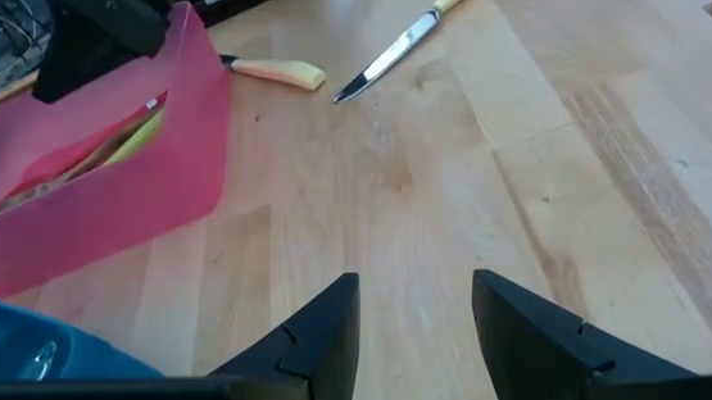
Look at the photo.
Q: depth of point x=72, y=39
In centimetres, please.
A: Roughly 26.3 cm from the viewpoint.
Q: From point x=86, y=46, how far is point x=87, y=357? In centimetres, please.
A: Close to 19.3 cm.
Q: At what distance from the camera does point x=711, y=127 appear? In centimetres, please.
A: I'd estimate 19.0 cm.
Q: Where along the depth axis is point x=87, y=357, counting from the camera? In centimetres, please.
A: Estimated at 17.7 cm.
